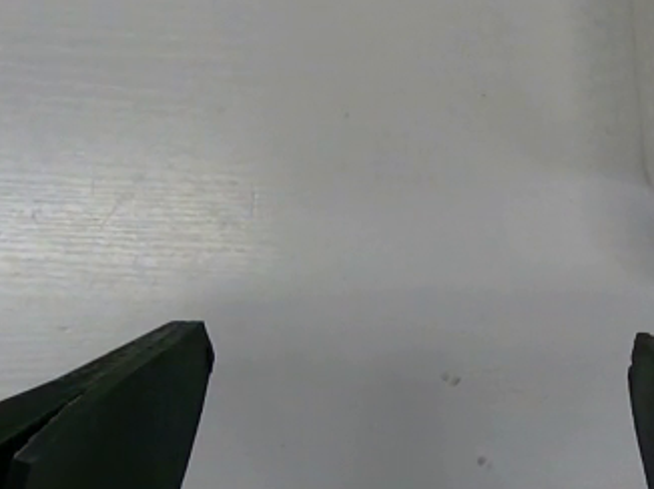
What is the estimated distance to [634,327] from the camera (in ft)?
1.196

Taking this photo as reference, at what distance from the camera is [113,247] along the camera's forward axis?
335 millimetres

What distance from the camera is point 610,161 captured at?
366 millimetres

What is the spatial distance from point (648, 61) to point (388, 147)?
0.422 feet

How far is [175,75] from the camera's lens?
34.1 cm

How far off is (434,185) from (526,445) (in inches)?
5.04

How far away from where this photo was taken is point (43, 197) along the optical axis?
33.2cm

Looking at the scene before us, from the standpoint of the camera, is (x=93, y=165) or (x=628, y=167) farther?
(x=628, y=167)

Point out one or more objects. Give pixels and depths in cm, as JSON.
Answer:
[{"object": "countertop", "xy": [265, 133], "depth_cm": 34.5}]

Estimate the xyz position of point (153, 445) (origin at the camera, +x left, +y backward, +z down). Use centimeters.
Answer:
(2.7, -13.0, 3.2)

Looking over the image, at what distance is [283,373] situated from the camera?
34.2 cm

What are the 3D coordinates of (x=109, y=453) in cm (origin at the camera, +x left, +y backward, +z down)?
(3.0, -11.5, 2.9)

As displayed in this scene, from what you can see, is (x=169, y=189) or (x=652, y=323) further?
(x=652, y=323)

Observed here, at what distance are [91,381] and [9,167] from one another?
9.39 inches

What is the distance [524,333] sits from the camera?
14.05 inches

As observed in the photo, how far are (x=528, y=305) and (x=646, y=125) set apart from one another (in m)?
0.103

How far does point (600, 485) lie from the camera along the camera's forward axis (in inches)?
14.15
